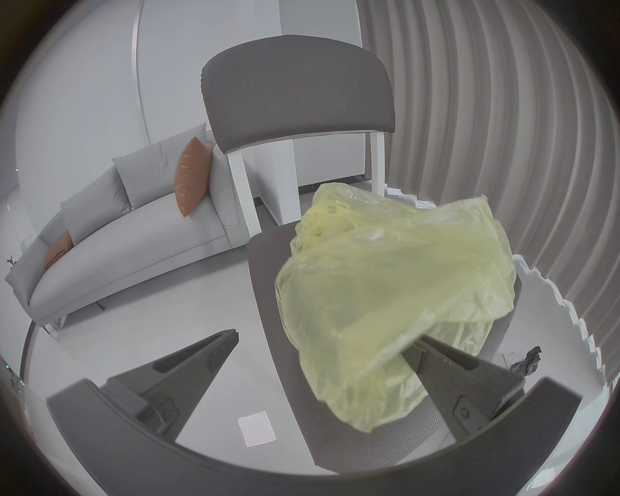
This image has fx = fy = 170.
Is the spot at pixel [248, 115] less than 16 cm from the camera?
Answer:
no
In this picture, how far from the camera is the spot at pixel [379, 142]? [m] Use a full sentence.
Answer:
The spot at pixel [379, 142] is at a depth of 0.362 m.
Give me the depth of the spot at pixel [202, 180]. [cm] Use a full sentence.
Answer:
The camera is separated from the spot at pixel [202, 180] by 59.9 cm.
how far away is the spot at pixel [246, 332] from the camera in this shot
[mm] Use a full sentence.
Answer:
From the viewpoint of this photo, the spot at pixel [246, 332] is 610 mm away.
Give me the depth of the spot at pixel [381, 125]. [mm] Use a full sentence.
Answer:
In this image, the depth of the spot at pixel [381, 125] is roughly 299 mm.
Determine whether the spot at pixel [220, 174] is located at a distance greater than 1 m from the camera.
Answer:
no
